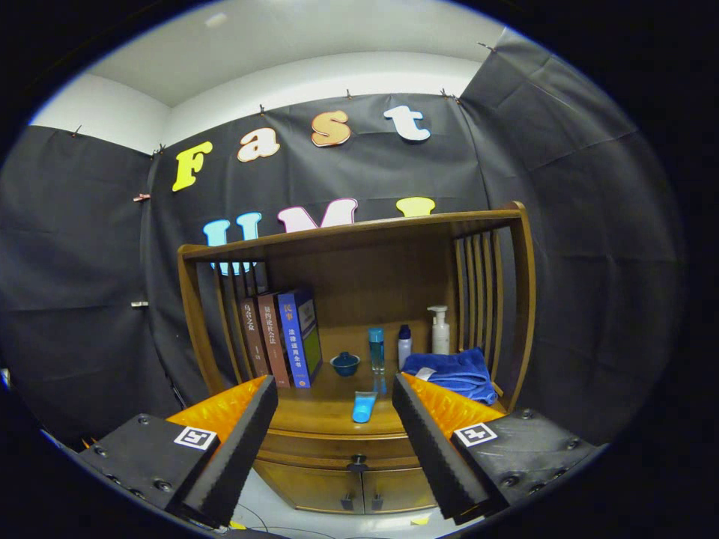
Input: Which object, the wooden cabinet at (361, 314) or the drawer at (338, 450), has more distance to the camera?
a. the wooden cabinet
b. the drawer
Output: a. the wooden cabinet
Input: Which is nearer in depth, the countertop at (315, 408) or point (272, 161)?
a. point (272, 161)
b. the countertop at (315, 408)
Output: b. the countertop at (315, 408)
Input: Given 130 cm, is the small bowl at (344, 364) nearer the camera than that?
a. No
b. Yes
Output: b. Yes
